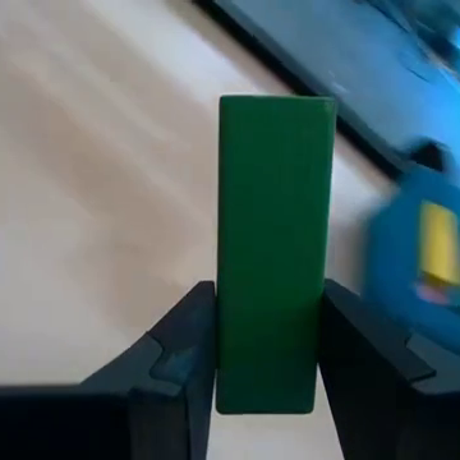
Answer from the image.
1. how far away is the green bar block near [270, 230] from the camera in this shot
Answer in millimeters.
It's about 93 millimeters away.
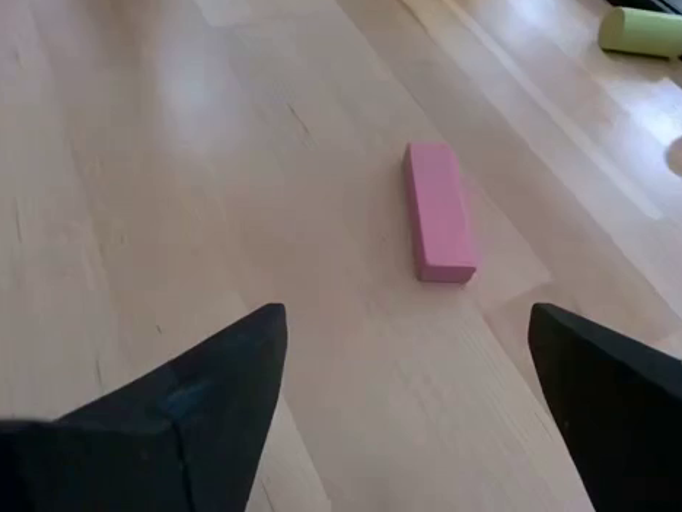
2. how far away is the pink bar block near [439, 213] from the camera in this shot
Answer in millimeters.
It's about 223 millimeters away.
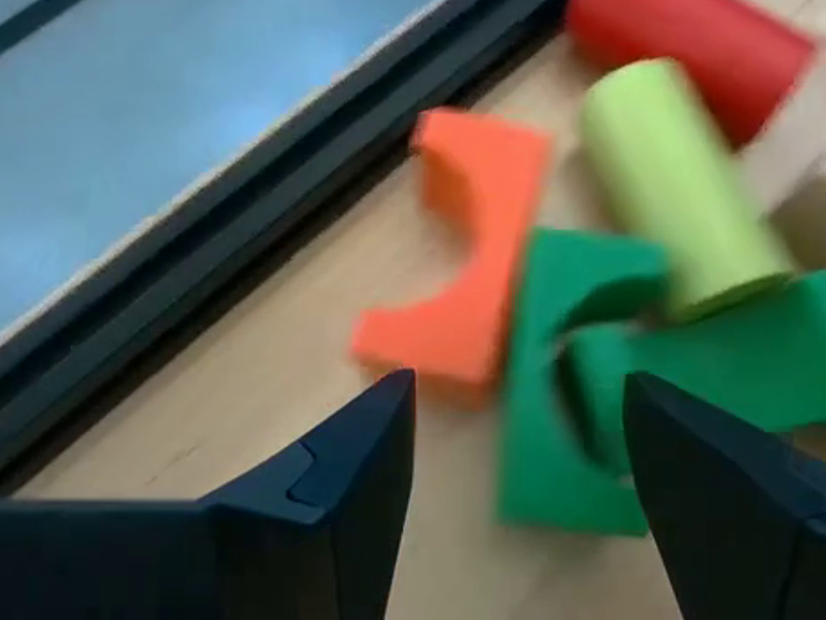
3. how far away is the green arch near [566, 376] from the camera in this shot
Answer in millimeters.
It's about 121 millimeters away.
